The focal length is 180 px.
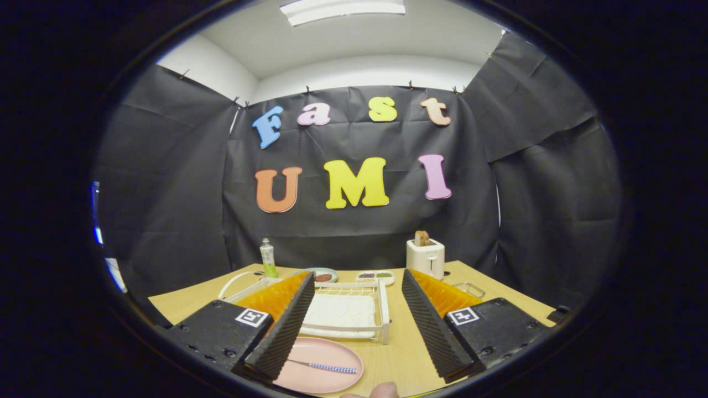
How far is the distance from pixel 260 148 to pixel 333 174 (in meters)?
0.560

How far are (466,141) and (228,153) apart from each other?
63.95 inches

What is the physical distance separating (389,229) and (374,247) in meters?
0.137

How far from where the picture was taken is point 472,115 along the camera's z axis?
951 millimetres

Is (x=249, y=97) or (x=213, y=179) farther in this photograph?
(x=249, y=97)

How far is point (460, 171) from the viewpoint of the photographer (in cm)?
96.0

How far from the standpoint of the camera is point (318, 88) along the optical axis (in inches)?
42.51

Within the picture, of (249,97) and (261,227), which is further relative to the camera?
(249,97)

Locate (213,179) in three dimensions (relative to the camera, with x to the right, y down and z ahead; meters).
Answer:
(-0.931, -0.172, 0.844)

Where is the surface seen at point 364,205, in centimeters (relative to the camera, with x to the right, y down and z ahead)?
(2.7, 1.6, 96.8)

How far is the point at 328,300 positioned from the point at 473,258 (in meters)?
0.904

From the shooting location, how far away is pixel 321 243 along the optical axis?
94.3cm

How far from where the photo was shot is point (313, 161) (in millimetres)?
991

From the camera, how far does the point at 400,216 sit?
94.8 centimetres

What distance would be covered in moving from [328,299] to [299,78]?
179.7 centimetres

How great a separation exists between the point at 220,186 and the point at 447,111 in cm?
168.4

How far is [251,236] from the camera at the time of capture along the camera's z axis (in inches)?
36.80

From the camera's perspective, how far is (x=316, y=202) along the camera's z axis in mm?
970

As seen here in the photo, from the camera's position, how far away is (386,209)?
3.150 ft

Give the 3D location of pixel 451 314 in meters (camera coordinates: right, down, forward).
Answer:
(0.046, 0.064, 0.062)

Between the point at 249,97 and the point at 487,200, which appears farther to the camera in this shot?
the point at 249,97
